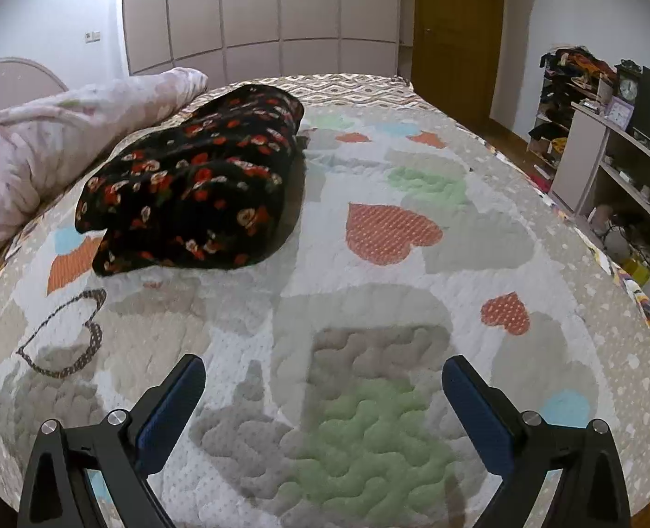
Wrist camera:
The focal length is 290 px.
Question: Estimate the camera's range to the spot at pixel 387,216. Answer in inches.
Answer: Close to 11.0 inches.

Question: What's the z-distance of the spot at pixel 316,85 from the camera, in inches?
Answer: Estimated at 36.8 inches.

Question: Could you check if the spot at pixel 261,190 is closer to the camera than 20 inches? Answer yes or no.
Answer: yes

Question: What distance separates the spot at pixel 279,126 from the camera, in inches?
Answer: 11.3 inches or so.

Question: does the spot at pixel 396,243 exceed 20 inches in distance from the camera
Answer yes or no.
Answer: no

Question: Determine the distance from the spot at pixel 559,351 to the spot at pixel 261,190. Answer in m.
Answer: I'd say 0.264 meters.

